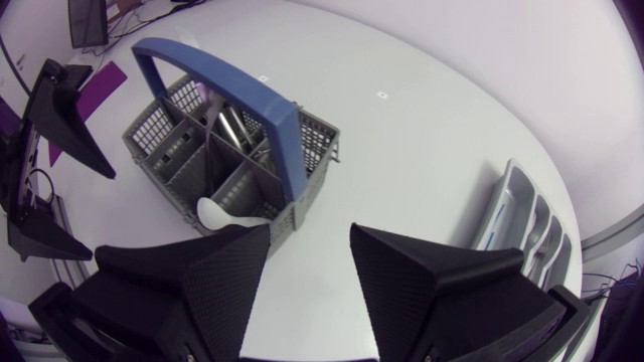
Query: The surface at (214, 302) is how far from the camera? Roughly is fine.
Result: 6 centimeters
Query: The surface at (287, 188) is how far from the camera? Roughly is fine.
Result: 16 centimeters
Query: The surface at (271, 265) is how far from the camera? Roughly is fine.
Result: 26 centimeters
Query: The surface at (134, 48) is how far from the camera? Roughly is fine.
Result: 15 centimeters
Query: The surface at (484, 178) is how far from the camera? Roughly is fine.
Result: 34 centimeters
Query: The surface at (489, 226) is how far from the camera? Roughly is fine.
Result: 24 centimeters
